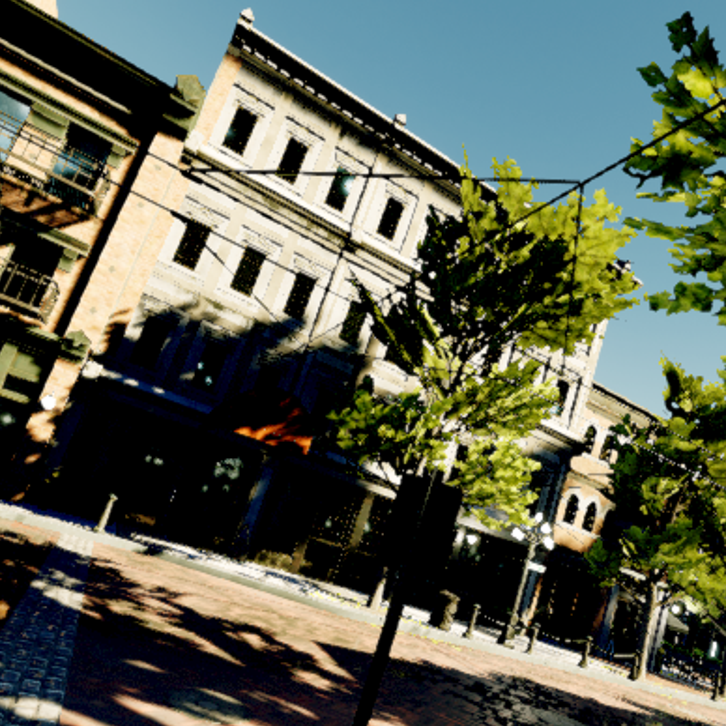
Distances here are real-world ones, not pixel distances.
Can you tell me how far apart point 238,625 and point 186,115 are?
13.6 metres

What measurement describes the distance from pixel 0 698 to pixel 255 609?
22.1 ft

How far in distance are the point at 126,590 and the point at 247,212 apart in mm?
12110

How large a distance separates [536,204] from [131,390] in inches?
433

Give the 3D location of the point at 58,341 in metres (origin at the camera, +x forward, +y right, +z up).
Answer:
(15.26, -7.08, 0.40)

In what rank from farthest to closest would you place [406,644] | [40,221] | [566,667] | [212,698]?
1. [40,221]
2. [566,667]
3. [406,644]
4. [212,698]

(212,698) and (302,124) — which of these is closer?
(212,698)

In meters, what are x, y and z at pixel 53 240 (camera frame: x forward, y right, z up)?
(15.88, -7.35, 2.83)

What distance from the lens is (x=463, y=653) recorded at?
40.5 feet

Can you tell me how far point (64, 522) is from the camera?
1354cm

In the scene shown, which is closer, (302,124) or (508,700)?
(508,700)

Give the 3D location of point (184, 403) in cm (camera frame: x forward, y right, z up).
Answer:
(1665, -468, -117)

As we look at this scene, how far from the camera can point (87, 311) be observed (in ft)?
51.9

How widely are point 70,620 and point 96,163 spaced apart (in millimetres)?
11781

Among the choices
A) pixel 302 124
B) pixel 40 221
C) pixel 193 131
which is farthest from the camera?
pixel 302 124

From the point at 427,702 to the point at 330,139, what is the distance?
16.8 m

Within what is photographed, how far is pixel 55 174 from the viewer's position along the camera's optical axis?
15.0 meters

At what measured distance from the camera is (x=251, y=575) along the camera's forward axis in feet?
46.1

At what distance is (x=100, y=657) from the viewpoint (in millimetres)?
5598

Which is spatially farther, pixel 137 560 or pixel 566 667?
pixel 566 667

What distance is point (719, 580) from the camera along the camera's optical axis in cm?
1670

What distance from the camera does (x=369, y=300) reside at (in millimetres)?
15234

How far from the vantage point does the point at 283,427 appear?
45.3ft
